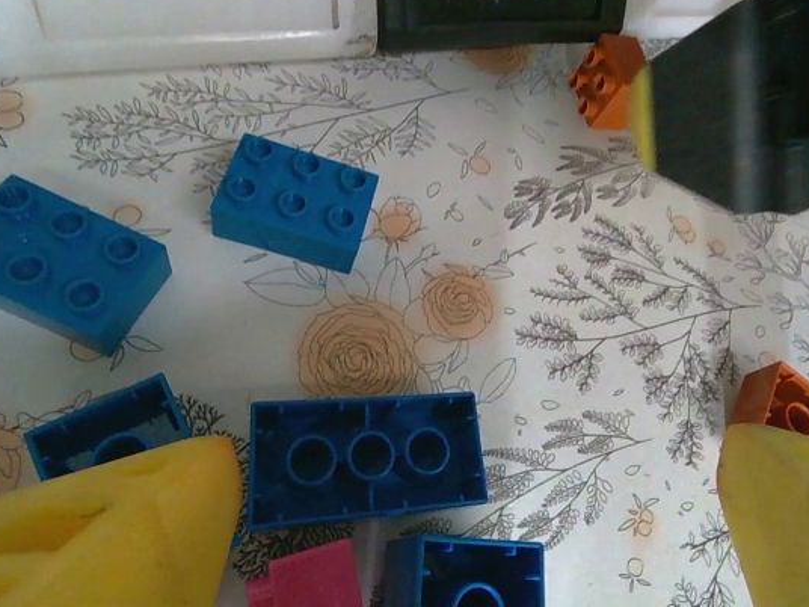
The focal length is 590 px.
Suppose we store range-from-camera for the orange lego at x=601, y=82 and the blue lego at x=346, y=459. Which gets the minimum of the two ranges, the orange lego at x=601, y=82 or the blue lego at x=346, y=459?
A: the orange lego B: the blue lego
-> B
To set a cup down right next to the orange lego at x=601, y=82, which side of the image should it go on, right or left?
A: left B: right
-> B
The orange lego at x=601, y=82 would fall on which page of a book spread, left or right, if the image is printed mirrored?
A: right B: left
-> B
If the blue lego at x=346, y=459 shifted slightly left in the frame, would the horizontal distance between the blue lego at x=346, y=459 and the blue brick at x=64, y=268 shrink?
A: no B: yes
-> B
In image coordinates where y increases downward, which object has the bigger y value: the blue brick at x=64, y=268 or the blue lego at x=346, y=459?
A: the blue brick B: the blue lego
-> B
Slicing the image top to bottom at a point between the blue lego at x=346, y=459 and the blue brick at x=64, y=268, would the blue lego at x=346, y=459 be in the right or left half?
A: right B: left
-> A
